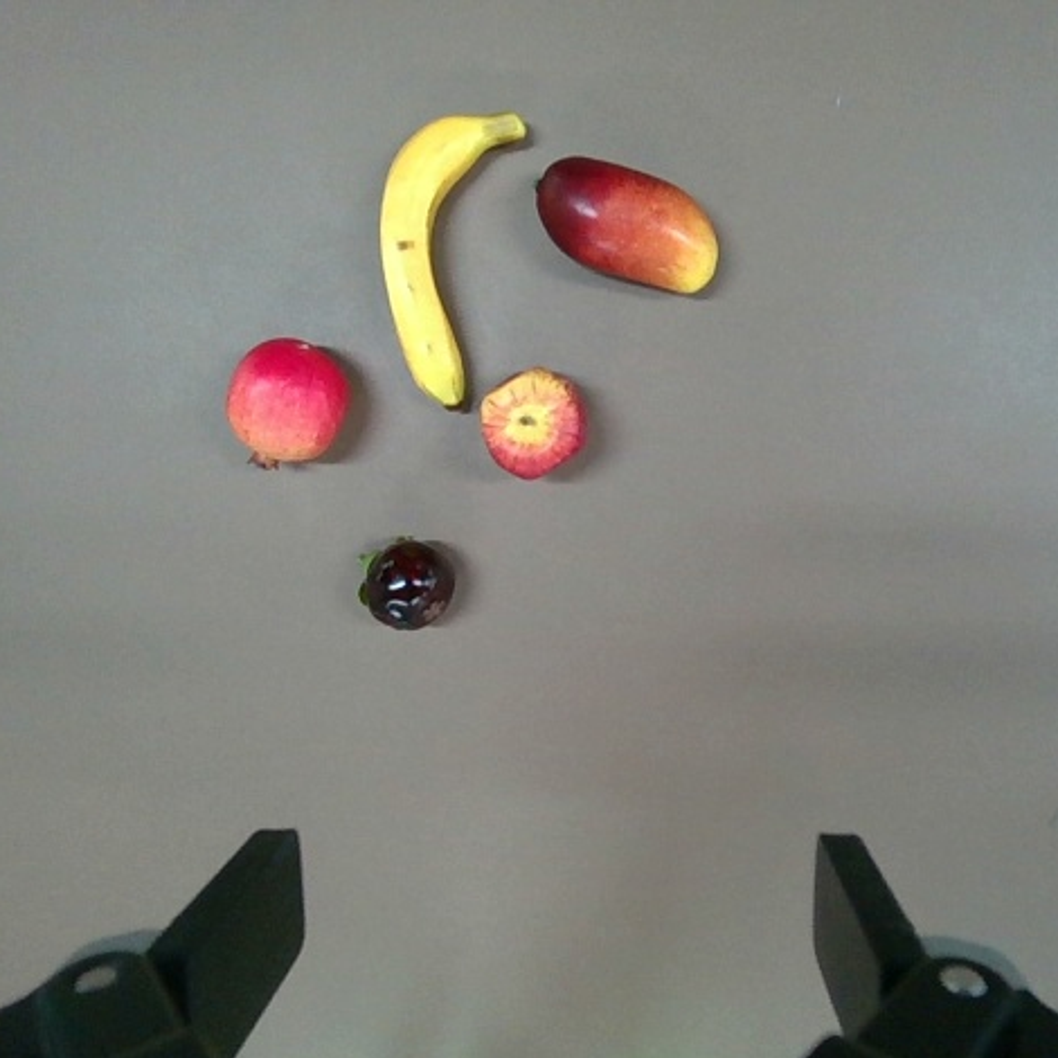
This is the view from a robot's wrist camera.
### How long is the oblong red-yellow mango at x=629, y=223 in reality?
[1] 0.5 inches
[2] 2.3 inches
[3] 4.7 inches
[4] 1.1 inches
[3] 4.7 inches

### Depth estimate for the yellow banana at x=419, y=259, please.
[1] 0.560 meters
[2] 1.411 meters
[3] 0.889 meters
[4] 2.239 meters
[1] 0.560 meters

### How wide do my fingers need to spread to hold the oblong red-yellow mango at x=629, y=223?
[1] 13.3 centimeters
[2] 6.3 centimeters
[2] 6.3 centimeters

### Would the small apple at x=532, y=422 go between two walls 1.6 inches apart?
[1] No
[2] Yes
[1] No

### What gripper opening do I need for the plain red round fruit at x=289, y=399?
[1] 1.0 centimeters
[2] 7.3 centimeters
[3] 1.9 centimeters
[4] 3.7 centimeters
[2] 7.3 centimeters

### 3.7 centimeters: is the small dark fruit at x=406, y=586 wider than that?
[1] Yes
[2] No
[1] Yes

